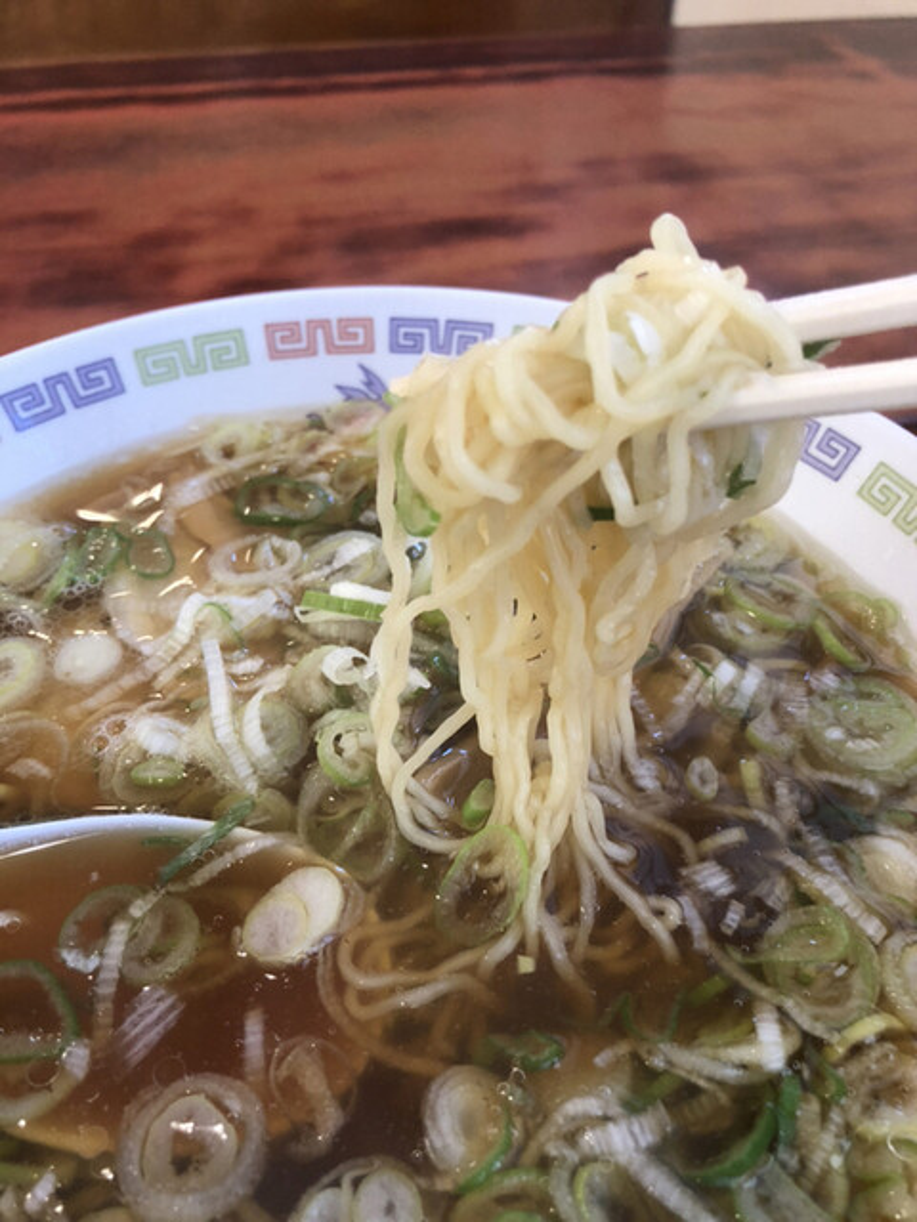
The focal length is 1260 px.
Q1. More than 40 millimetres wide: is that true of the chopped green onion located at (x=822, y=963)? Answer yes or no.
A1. No

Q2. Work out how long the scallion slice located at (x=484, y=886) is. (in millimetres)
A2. 19 millimetres

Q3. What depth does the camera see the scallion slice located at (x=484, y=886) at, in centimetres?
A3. 19.4 centimetres

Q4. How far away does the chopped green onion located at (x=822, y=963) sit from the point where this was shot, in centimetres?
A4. 18.6 centimetres

